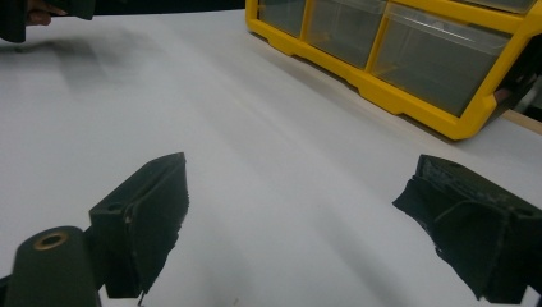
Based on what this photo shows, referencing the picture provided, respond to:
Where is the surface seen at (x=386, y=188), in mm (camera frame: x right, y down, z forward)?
(94, 29, 225)

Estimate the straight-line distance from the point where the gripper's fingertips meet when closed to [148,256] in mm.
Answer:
61

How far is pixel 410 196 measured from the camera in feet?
0.311

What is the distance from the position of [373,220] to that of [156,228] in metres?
0.165

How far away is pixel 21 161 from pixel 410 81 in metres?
0.366

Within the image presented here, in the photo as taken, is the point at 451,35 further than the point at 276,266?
Yes

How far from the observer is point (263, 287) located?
154 millimetres

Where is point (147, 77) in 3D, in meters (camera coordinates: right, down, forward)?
(-0.147, -0.091, 0.332)

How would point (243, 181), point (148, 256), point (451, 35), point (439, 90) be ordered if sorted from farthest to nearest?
point (439, 90), point (451, 35), point (243, 181), point (148, 256)

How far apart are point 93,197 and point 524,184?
0.354 metres

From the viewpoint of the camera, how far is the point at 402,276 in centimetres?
16.7

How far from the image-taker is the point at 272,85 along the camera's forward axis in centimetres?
34.8

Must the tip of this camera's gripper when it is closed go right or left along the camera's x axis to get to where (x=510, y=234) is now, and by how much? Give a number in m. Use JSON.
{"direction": "right", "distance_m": 0.044}

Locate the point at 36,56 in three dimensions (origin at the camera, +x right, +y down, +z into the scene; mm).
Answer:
(-291, -120, 344)

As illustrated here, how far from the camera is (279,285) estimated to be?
15.6 cm

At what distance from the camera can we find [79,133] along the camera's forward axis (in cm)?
24.1

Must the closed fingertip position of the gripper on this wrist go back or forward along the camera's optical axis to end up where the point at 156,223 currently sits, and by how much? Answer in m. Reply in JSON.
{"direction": "back", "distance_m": 0.039}

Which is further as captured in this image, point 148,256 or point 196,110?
point 196,110

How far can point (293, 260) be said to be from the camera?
0.169m

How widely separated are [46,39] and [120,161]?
31.1 cm

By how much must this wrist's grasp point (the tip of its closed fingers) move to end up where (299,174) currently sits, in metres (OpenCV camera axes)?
(0.015, 0.011, 0.115)

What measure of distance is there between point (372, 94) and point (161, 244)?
1.026 feet

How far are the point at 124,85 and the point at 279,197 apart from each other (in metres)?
0.229

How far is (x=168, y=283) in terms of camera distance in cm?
15.1

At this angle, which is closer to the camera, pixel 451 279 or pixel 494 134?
pixel 451 279

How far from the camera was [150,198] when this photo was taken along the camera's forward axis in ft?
0.230

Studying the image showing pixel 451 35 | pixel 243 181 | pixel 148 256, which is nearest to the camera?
pixel 148 256
